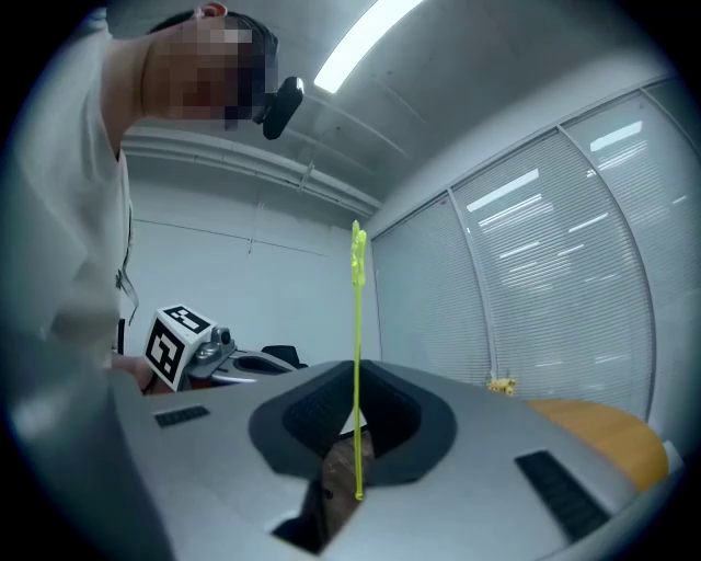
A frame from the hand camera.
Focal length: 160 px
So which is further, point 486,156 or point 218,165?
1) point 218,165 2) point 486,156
1)
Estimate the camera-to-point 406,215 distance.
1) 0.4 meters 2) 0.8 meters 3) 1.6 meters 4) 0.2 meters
3)
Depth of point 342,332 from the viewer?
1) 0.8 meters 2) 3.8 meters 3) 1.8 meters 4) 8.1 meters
3)
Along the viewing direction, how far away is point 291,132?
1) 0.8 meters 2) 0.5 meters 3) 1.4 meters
3)
